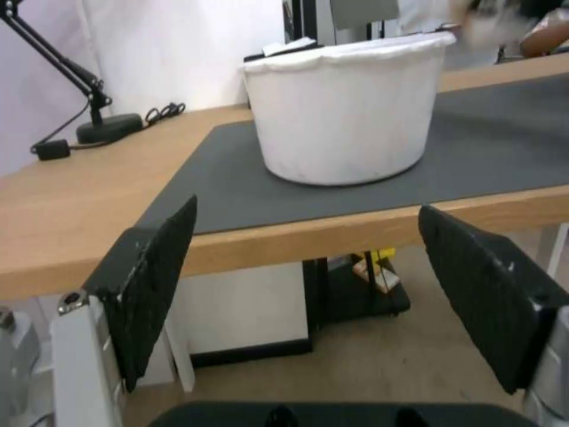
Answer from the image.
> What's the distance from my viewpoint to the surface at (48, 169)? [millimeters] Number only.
523
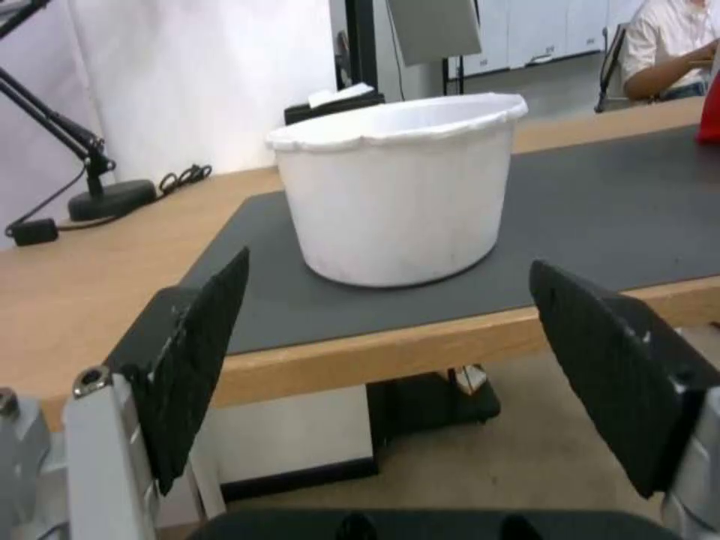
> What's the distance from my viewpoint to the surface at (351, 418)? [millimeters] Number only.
1109
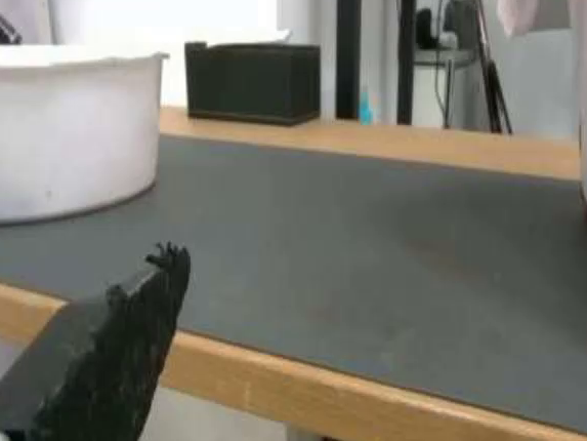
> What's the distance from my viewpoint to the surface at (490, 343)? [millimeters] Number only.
238
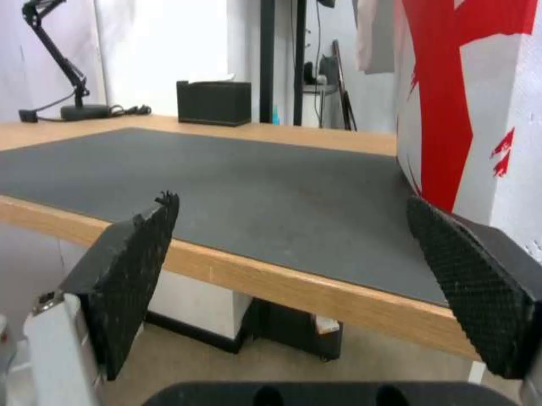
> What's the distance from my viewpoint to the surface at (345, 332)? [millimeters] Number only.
1368
